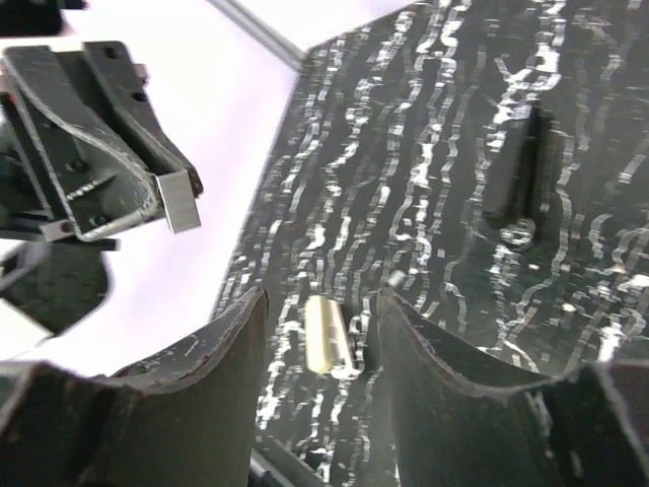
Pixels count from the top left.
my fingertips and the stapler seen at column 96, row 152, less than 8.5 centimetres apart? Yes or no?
no
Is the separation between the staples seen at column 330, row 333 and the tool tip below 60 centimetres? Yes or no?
yes
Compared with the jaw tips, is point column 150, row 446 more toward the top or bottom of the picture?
bottom
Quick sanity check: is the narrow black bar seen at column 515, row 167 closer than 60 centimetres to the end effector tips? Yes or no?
yes
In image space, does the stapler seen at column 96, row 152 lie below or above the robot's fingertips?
above
